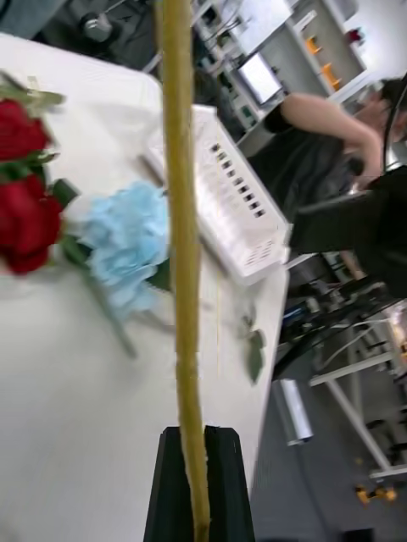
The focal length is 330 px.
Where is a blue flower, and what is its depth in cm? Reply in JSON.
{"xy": [126, 240], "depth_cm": 36.4}
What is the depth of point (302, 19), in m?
4.488
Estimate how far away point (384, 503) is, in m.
2.654
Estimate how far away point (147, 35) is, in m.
2.957
